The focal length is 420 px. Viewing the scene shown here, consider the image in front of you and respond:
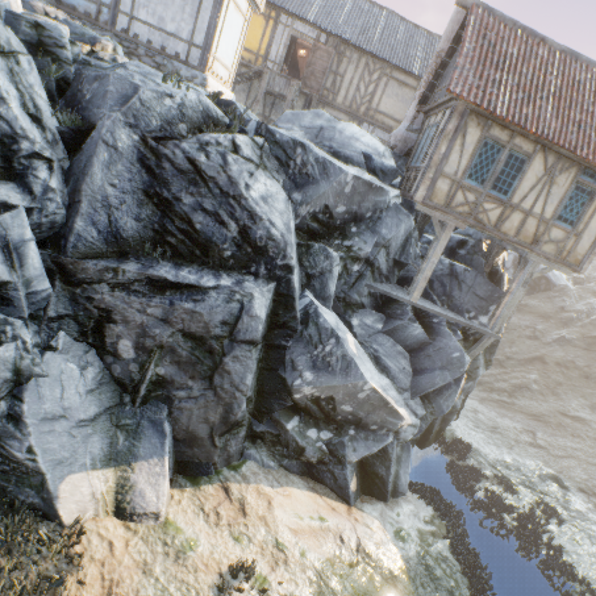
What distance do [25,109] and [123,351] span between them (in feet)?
15.2

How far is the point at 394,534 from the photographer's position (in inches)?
463

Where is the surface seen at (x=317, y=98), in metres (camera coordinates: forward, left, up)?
(23.79, -1.17, 10.69)

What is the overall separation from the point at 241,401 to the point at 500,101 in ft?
36.7

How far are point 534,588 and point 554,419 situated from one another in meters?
14.2

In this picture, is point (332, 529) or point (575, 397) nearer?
point (332, 529)

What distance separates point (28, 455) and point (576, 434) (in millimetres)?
26492

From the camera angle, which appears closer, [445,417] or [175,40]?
[175,40]

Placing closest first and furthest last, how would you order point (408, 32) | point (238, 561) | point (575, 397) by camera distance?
1. point (238, 561)
2. point (408, 32)
3. point (575, 397)

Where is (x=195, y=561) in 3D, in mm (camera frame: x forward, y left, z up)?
(7884, 1966, -5094)

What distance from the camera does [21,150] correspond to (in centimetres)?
763

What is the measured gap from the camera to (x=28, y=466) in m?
7.19

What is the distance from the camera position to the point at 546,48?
1363 centimetres

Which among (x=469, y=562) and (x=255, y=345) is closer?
(x=255, y=345)

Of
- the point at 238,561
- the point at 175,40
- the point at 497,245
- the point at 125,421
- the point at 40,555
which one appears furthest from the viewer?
the point at 497,245

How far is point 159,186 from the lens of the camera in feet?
30.9

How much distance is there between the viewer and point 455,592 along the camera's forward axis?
36.0 feet

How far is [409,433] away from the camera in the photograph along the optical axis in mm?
13853

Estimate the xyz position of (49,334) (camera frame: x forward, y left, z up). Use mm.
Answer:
(8071, 4522, -717)

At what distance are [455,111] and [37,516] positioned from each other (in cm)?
1399

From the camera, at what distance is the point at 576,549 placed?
49.3 feet

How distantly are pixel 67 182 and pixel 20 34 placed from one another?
2899mm

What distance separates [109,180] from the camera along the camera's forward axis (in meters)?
8.73
